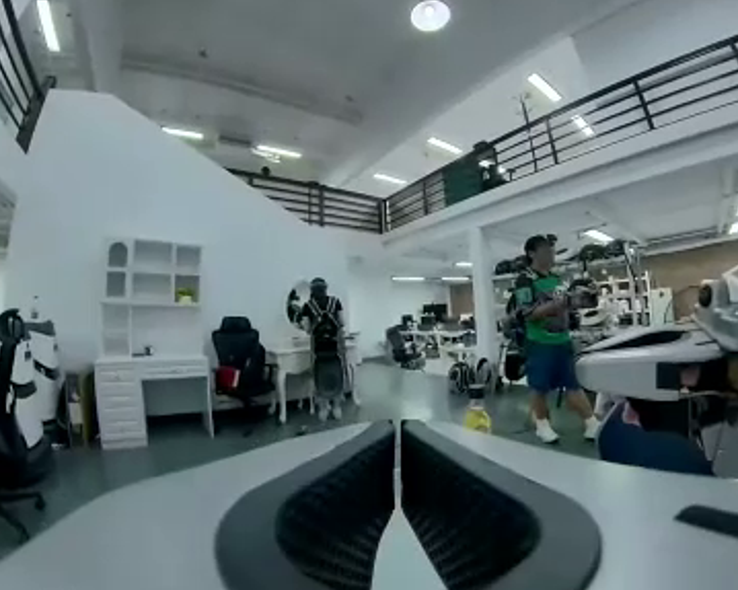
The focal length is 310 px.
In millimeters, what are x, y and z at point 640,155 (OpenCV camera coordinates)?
(2733, -1371, 2277)

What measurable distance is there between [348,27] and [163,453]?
6164 mm

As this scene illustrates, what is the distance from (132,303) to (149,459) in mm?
1438

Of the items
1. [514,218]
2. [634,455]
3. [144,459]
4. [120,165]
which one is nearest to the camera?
[634,455]

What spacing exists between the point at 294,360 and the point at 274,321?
59.6 cm

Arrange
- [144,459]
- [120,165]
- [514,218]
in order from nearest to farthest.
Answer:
[144,459] → [120,165] → [514,218]

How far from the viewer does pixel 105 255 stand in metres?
2.516

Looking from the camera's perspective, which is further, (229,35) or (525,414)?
(229,35)

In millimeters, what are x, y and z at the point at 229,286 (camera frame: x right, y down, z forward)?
(-1573, -76, 3358)

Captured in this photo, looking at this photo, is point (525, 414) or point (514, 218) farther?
point (514, 218)

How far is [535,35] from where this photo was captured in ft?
11.292

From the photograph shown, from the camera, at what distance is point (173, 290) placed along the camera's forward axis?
9.506ft

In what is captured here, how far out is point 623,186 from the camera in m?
2.532

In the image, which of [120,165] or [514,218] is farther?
[514,218]

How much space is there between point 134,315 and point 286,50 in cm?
504.4

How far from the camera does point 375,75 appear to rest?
519.7cm

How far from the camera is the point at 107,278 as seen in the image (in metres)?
2.533

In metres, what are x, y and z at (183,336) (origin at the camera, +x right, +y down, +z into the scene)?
(-1.907, 0.447, 2.981)

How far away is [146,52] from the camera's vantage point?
417.4cm

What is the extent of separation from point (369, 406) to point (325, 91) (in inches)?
238.69

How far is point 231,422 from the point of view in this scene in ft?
10.220

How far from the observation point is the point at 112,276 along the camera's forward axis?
255.7 centimetres

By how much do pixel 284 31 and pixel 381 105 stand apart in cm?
264.7
